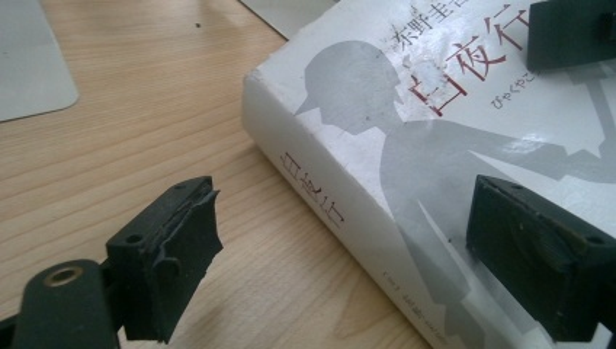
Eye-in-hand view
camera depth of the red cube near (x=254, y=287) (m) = Not in this picture
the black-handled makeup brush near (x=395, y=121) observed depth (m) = Not in view
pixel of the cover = (x=436, y=146)
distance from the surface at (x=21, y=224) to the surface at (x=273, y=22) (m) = 0.21
